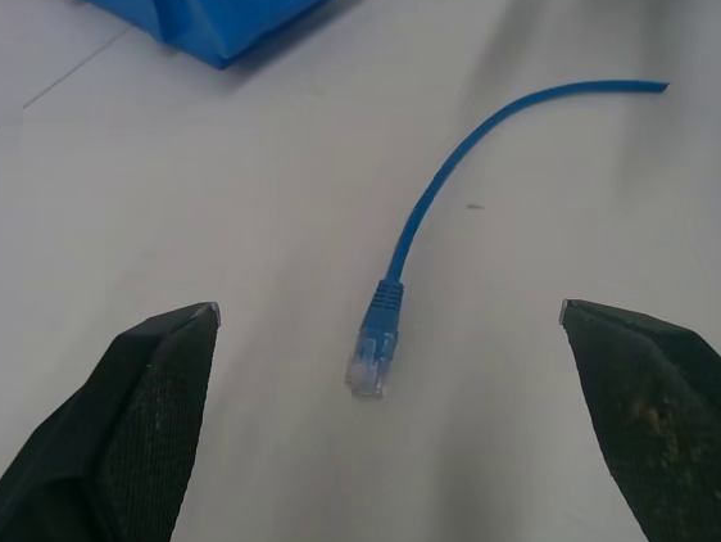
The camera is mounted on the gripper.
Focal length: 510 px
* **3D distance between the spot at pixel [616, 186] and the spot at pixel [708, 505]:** 0.186 meters
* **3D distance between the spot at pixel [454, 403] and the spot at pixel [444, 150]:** 0.122 meters
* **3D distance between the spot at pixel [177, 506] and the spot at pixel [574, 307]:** 0.079 meters
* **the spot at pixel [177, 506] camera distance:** 0.077 meters
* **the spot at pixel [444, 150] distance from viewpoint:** 0.235 meters
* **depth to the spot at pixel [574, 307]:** 0.100 meters
